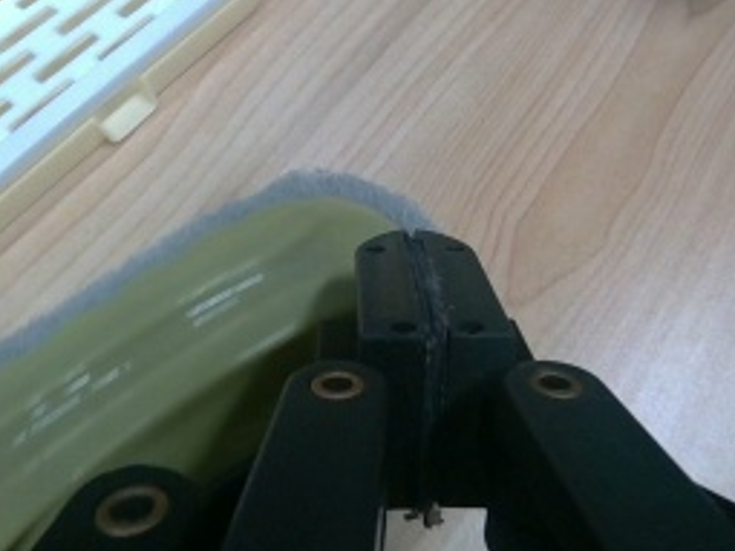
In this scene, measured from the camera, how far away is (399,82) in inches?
7.58

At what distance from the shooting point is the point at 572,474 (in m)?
0.060

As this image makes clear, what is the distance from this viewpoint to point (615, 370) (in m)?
0.157

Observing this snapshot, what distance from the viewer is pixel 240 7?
0.642 ft

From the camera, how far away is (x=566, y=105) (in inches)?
7.53

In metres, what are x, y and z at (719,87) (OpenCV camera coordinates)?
(0.110, -0.059, 0.196)

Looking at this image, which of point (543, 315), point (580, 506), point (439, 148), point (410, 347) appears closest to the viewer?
point (580, 506)

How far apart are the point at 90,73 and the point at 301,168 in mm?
64

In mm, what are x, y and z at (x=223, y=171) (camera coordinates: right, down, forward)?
(-41, -30, 177)

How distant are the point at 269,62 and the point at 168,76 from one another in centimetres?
3.1

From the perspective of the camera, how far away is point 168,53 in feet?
0.595

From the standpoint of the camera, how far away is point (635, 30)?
0.206m

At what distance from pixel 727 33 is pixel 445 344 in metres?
0.185

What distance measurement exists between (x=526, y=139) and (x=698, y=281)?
2.41 inches

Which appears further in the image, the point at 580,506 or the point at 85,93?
the point at 85,93

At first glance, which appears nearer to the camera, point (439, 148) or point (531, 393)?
point (531, 393)

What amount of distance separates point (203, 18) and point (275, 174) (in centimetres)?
5.4

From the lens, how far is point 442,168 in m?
0.180

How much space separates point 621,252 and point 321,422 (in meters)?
0.128

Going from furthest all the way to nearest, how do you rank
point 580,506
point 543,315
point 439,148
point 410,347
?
1. point 439,148
2. point 543,315
3. point 410,347
4. point 580,506

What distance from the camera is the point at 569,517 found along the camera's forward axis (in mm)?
58

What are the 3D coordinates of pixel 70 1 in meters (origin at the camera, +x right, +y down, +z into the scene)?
(-0.090, -0.083, 0.186)

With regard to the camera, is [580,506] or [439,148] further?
[439,148]
